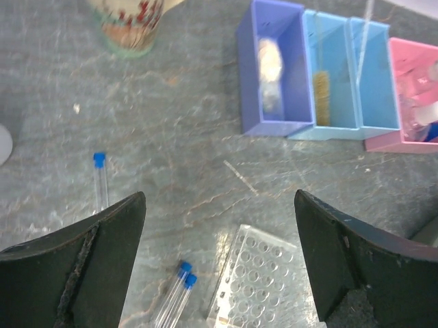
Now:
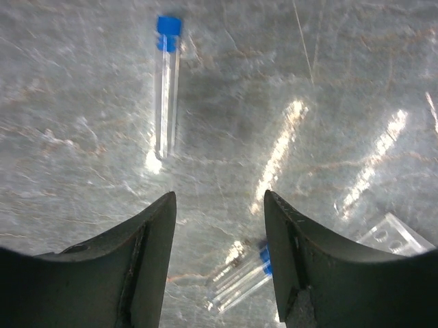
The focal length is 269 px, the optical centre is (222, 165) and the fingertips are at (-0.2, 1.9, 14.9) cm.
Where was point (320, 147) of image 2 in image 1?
[187, 197]
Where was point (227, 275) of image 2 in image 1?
[162, 304]
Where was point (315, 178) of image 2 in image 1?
[193, 214]
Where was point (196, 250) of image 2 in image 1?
[135, 288]
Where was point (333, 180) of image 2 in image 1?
[201, 213]
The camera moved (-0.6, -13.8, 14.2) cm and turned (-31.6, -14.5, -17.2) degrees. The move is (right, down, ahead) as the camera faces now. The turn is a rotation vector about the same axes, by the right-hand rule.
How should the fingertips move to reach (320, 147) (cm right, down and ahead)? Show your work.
In image 1: (187, 197)
Lens distortion: small
Without the rotation = (187, 197) rotated by (31.6, 14.5, 17.2) degrees = (272, 40)
Disparity in y = 40 − 147 = -107 px
Pixels from centre = 40 − 165 = -125 px
Depth = (focal length × move down − pixels from centre × move ahead) ÷ disparity = (269 × (-13.8) − (-125) × 14.2) ÷ (-107) = (-3712.2 − (-1775)) ÷ (-107) = -1937.2 ÷ (-107) = 18.1 cm
Right of the camera = (x − centre x) × depth ÷ focal length = (320 − 222) × 18.1 ÷ 269 = 6.6 cm
Down from the camera = (y − centre y) × depth ÷ focal length = (147 − 165) × 18.1 ÷ 269 = -1.2 cm
Offset = (right, down, depth) − fingertips = (6.6, -1.2, 18.1) − (-0.2, 1.9, 14.9) = (6.8, -3.1, 3.2) cm
If I closed now, would that point be between the fingertips? no
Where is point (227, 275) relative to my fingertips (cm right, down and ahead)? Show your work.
In image 1: (162, 304)
Lens distortion: small
Without the rotation = (162, 304) rotated by (31.6, 14.5, 17.2) degrees = (222, 134)
Disparity in y = 134 − 275 = -141 px
Pixels from centre = 134 − 165 = -31 px
Depth = (focal length × move down − pixels from centre × move ahead) ÷ disparity = (269 × (-13.8) − (-31) × 14.2) ÷ (-141) = (-3712.2 − (-440.2)) ÷ (-141) = -3272 ÷ (-141) = 23.2 cm
Right of the camera = (x − centre x) × depth ÷ focal length = (227 − 222) × 23.2 ÷ 269 = 0.4 cm
Down from the camera = (y − centre y) × depth ÷ focal length = (275 − 165) × 23.2 ÷ 269 = 9.5 cm
Offset = (right, down, depth) − fingertips = (0.4, 9.5, 23.2) − (-0.2, 1.9, 14.9) = (0.6, 7.6, 8.3) cm
If I closed now, would that point be between the fingertips? no
